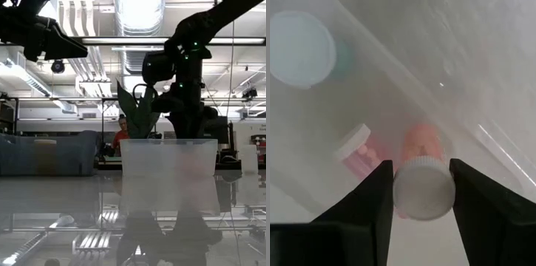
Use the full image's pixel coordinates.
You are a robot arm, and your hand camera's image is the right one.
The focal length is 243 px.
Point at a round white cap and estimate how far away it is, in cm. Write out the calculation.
Location: (297, 47)
Edges: (270, 72), (323, 25)
Span in the image = sqrt((323 - 270)**2 + (72 - 25)**2) = 71 px
Physical span ~ 2.6 cm
Distance = focal length * physical span / span in the image = 243 * 2.6 / 71 = 8.9 cm
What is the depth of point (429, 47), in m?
0.151
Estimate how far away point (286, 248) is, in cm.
3.6
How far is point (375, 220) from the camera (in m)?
0.063
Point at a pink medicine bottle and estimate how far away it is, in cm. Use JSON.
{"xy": [423, 187], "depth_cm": 9.6}
